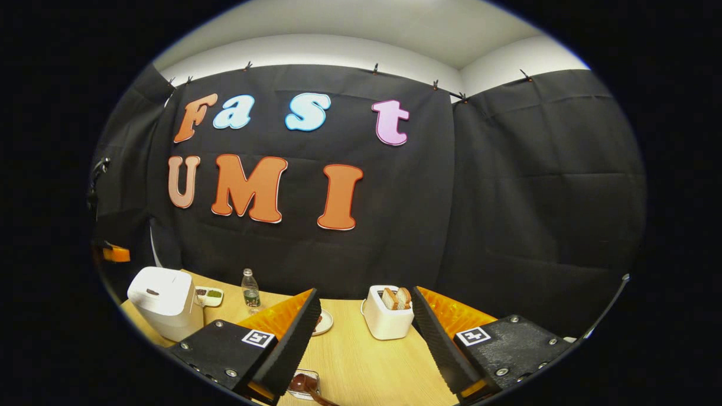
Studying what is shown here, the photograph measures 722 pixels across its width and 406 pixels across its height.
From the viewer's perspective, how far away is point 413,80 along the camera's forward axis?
83.9cm

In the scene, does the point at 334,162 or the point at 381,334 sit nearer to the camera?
the point at 381,334

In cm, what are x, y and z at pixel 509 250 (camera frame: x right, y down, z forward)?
(54.8, 19.5, 52.0)

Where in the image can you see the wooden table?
(363, 356)

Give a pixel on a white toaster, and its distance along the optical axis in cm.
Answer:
(386,318), 45.8 cm

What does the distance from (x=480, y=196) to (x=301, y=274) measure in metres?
0.896

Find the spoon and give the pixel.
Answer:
(321,399)

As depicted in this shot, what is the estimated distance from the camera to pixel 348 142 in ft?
2.557

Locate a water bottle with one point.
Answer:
(250, 290)

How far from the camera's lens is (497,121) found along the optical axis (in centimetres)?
65.3

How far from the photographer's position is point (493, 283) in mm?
537

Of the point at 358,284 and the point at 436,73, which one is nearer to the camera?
the point at 358,284

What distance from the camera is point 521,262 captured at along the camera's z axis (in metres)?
0.456

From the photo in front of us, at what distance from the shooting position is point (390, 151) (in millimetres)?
813

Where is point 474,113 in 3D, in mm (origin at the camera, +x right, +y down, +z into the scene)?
(627, -572, 802)

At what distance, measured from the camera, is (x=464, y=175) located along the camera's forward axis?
2.716ft

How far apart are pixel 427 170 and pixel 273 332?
2.912ft

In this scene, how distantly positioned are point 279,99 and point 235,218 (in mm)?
662

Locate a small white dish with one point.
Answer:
(210, 295)

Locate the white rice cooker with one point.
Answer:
(162, 303)

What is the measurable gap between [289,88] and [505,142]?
3.423ft

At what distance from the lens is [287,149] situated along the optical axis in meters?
0.738
